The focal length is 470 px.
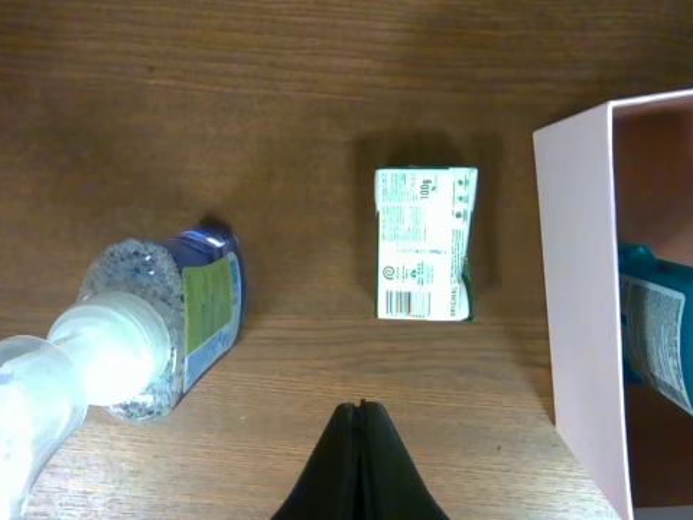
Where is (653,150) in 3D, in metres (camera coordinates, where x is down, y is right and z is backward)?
(-0.064, 0.181, -0.267)

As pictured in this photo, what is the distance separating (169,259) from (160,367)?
0.046 m

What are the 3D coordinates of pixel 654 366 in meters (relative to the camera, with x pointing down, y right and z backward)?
(0.046, 0.133, -0.195)

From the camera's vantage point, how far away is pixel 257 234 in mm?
296

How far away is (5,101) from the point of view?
0.980ft

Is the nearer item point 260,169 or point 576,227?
point 576,227

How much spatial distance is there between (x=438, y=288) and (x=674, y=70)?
187mm

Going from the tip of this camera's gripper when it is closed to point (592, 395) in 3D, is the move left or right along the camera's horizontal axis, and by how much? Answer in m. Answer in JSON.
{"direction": "right", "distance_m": 0.118}

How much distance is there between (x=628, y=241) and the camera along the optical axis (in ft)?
0.903

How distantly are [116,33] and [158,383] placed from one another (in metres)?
0.217

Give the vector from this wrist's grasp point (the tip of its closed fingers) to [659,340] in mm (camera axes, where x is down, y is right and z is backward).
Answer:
(-1, 127, -94)

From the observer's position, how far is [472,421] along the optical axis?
0.984 feet

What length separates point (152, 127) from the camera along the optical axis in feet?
0.961

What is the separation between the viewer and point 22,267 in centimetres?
31.3

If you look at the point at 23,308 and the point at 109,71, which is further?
the point at 23,308

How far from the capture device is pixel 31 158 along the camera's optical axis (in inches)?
11.89

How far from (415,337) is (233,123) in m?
0.173

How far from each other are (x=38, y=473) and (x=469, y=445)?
242 mm

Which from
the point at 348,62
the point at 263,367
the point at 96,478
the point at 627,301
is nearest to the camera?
the point at 627,301

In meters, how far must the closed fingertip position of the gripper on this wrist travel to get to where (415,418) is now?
0.223

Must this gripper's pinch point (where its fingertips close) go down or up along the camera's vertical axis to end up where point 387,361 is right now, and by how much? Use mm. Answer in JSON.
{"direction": "down", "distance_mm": 31}

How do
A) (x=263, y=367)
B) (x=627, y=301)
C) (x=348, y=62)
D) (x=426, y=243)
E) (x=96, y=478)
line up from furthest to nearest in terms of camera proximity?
1. (x=96, y=478)
2. (x=263, y=367)
3. (x=348, y=62)
4. (x=426, y=243)
5. (x=627, y=301)

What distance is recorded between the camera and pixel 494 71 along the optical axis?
0.888ft

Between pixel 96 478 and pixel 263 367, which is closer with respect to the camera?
pixel 263 367

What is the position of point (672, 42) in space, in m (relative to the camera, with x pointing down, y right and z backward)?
(-0.125, 0.187, -0.260)

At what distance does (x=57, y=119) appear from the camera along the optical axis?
29.7cm

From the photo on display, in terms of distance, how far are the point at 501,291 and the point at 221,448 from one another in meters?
0.212
